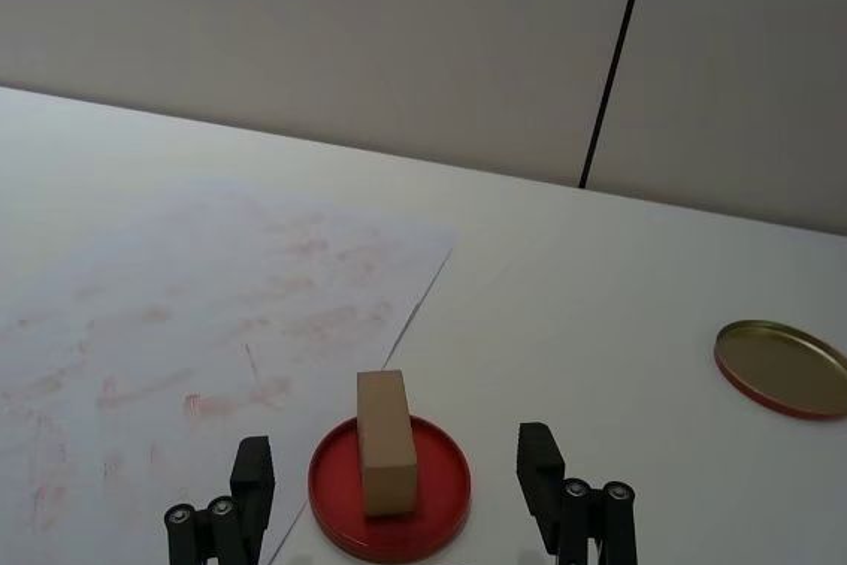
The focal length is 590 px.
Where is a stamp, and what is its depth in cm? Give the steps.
Position in the image: (386, 438)
Edges: (381, 372), (392, 515)
Apparent size = √((392 − 381)² + (515 − 372)²) = 143 px
Physical size ≈ 5.3 cm
Depth = focal length × physical size ÷ apparent size = 590 × 5.3 ÷ 143 = 21.9 cm
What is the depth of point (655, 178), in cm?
42.2
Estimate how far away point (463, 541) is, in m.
0.221
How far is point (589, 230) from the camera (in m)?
0.392
